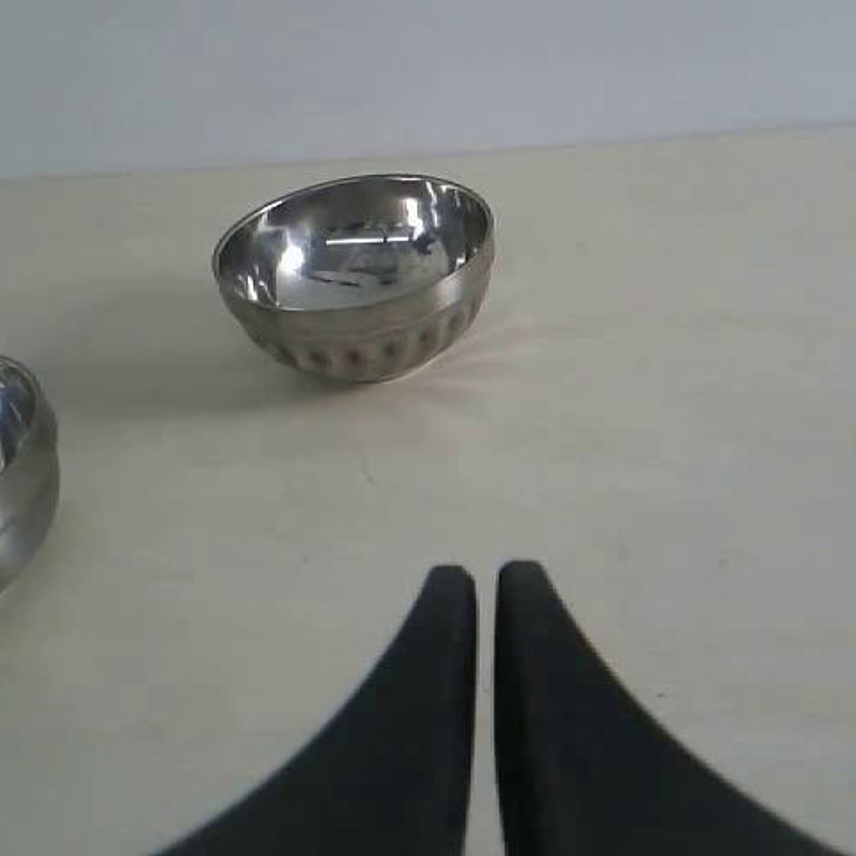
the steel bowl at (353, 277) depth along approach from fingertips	36.8 centimeters
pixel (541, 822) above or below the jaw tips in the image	below
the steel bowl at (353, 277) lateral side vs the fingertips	left
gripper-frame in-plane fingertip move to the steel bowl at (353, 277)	6.8 centimeters to the left / 3.6 centimeters down
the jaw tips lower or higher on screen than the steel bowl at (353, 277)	lower
